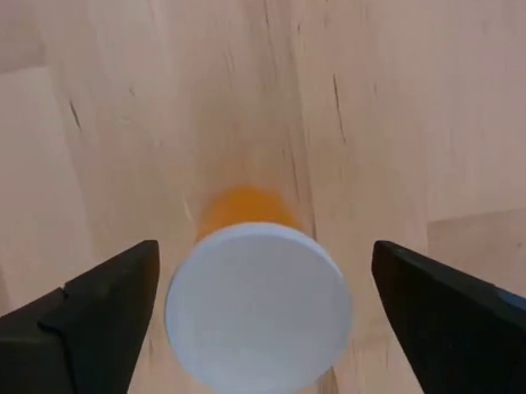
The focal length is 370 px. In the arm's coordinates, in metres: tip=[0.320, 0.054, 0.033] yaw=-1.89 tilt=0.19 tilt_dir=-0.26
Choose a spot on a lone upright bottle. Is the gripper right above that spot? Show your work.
Lone upright bottle: at (257, 291)
Going straight down, the gripper lands at: (272, 254)
Gap right in the image: about -0.005 m
Gap up in the image: about -0.001 m
Image right, in the arm's axes = (cos(yaw), sin(yaw)) = (cos(-1.89), sin(-1.89)) = (-0.314, -0.949)
Image up, in the arm's axes = (-sin(yaw), cos(yaw)) = (0.949, -0.314)
Move = gap right * image right + gap up * image up = -0.005 * (-0.314, -0.949) + (-0.001) * (0.949, -0.314) = (0.001, 0.005) m
Goal = tip + move = (0.320, 0.054) + (0.001, 0.005) = (0.321, 0.059) m
Length of the move = sqrt(0.001^2 + 0.005^2) = 0.005 m
Lined up (within 0.02 m)? 0.005 < 0.02, so yes
